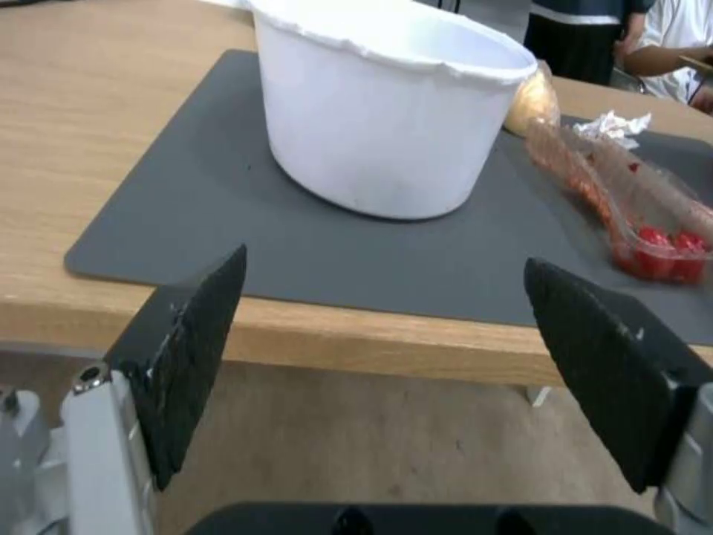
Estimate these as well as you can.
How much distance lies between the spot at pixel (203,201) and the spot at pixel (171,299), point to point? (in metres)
Roughly 0.177 m.
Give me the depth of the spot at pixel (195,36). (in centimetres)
It's roughly 52.7 cm from the lens.
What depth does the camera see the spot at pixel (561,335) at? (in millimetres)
I'd say 104 mm.
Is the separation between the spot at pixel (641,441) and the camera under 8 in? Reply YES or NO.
YES
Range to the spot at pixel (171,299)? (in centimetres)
The depth is 9.3 cm.
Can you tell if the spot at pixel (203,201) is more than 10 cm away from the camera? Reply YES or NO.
YES
